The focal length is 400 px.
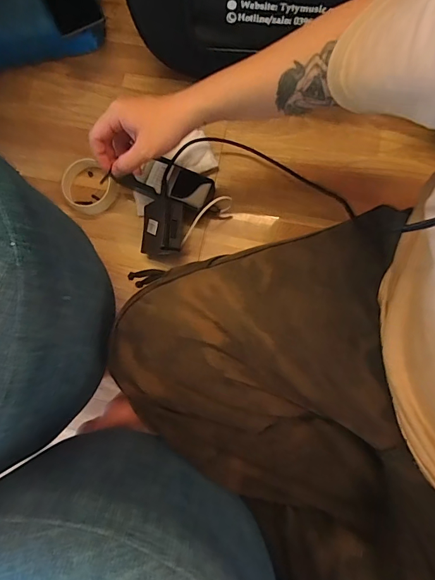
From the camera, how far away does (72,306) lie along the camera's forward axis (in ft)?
1.146

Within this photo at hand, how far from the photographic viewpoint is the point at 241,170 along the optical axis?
63.5cm

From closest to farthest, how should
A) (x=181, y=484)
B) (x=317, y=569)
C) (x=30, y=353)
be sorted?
(x=30, y=353)
(x=181, y=484)
(x=317, y=569)

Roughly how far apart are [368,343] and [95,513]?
29.2 cm

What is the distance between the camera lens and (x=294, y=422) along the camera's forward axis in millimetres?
415

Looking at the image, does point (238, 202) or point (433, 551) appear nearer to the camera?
point (433, 551)

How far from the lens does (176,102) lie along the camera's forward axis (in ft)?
1.415

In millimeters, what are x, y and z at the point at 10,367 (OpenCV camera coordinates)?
(-142, 53, 264)

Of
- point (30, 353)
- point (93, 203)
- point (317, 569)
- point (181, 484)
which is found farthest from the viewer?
point (93, 203)

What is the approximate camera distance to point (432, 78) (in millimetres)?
249

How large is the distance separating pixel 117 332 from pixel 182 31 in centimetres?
42.1

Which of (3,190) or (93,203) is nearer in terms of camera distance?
(3,190)

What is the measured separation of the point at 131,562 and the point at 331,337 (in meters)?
0.262

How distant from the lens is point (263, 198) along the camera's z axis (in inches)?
25.09

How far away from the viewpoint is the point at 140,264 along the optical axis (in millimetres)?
628

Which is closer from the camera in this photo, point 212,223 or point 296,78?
point 296,78

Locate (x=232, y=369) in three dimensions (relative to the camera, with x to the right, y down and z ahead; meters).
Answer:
(0.013, 0.075, 0.382)

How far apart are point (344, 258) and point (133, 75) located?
486mm

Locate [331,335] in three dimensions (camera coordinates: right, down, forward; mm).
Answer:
(113, 45, 409)

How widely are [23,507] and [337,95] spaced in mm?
380

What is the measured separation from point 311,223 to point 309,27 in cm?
28.4

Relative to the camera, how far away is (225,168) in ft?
2.075

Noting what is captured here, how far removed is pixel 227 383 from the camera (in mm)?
381
